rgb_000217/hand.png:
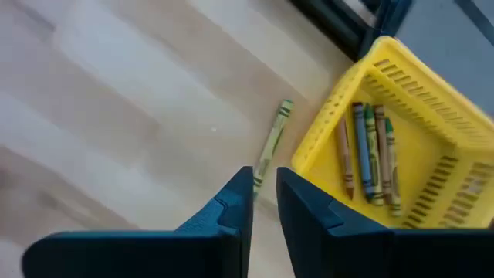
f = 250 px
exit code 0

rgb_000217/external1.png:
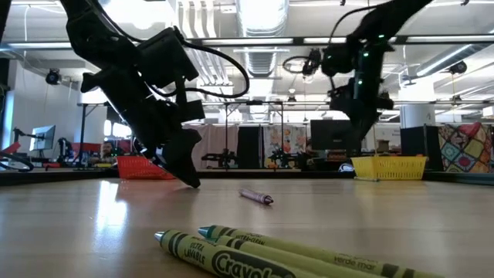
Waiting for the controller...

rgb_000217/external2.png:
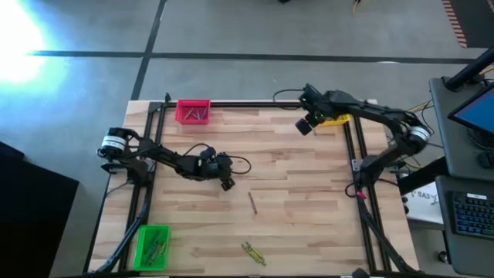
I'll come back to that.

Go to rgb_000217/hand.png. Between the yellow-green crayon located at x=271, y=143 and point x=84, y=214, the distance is 15.4 cm.
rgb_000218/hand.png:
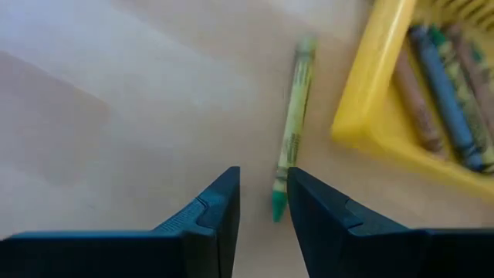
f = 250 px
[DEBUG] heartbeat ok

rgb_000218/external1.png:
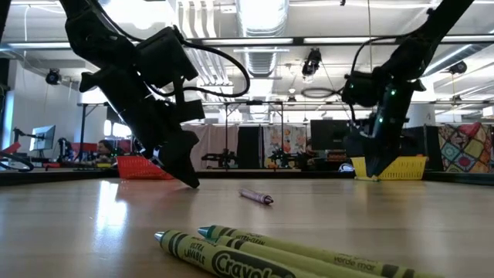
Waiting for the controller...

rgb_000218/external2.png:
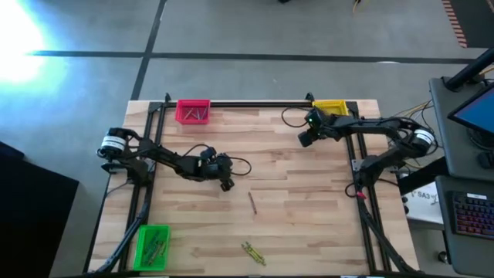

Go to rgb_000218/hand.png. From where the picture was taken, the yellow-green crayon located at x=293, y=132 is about 13.0 cm away.
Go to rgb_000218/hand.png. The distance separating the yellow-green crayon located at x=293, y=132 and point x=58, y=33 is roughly 12.6 cm.
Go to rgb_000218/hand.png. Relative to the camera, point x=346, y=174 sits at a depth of 13.0 cm.
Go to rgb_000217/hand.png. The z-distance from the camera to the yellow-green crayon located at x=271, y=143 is 20.9 cm.
